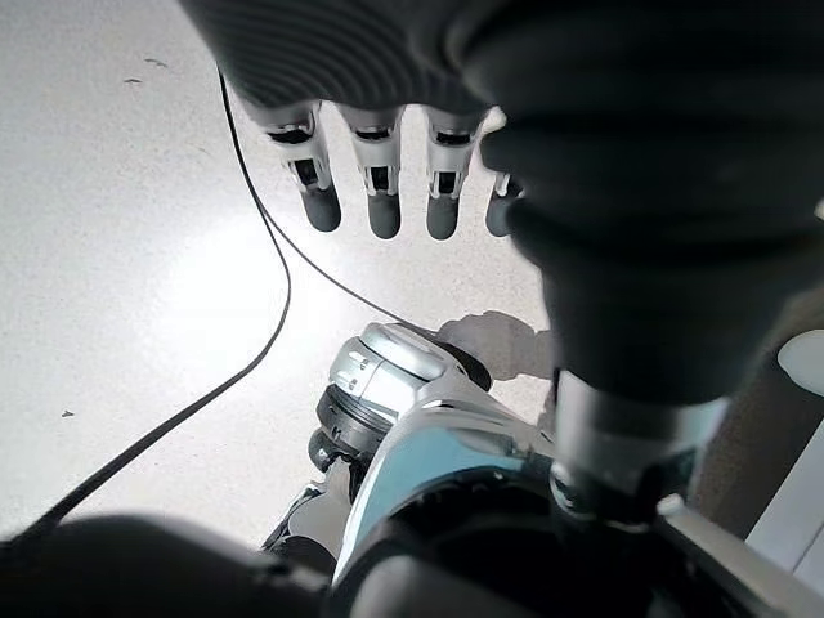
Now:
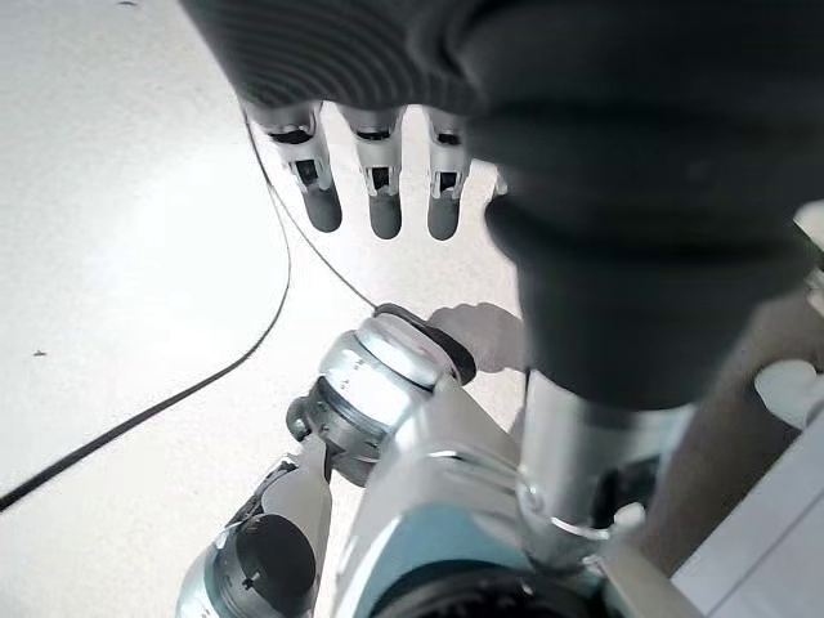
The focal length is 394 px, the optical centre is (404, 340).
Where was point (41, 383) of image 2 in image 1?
[71, 442]
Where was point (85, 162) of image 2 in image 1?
[99, 228]
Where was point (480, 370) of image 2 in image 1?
[495, 379]
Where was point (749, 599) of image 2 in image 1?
[810, 580]
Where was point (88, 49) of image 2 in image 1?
[94, 126]
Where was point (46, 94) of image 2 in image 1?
[60, 171]
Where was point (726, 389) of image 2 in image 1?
[749, 368]
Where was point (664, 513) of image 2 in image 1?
[708, 505]
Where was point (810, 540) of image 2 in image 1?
out of view
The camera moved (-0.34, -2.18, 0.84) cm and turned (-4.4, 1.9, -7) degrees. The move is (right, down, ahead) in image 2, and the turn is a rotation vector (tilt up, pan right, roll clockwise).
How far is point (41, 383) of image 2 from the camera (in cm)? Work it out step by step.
Match in image 1: (71, 442)
Lens distortion: too large to triangulate
Estimated depth ≈ 69.1 cm
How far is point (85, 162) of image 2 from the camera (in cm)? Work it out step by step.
Match in image 1: (99, 228)
Lens distortion: too large to triangulate
Estimated depth ≈ 62.8 cm
